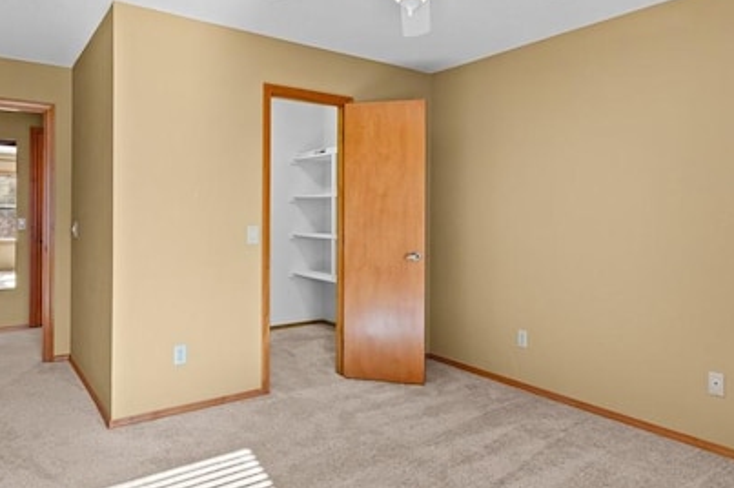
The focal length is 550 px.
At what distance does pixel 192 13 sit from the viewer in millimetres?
3169

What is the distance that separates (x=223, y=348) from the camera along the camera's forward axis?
3.47 meters

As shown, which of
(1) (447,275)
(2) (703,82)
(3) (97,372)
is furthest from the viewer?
(1) (447,275)

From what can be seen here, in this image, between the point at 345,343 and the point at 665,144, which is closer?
the point at 665,144

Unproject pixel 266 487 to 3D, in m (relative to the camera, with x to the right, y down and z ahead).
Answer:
(-0.43, 1.05, 2.42)

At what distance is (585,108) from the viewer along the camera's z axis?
3356mm

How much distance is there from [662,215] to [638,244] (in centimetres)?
21

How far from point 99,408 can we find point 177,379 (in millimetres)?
501

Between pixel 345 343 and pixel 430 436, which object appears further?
pixel 345 343

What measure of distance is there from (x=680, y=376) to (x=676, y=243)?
28.1 inches

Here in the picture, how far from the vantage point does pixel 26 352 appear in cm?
463

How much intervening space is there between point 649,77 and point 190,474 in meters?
3.15

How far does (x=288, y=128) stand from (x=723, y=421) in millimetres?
4518

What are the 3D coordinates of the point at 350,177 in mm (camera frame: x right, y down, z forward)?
(-118, -495, 4000)

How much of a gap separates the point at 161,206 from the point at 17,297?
3.25m

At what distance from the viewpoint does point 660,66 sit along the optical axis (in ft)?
9.73

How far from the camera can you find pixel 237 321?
3519 millimetres

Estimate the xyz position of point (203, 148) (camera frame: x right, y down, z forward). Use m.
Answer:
(-1.00, -0.59, 3.34)

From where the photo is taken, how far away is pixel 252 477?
251 centimetres

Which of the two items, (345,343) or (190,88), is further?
(345,343)

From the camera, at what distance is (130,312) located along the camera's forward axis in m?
3.14

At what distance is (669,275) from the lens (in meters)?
2.98

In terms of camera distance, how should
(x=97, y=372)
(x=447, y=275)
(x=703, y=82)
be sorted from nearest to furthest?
(x=703, y=82) → (x=97, y=372) → (x=447, y=275)
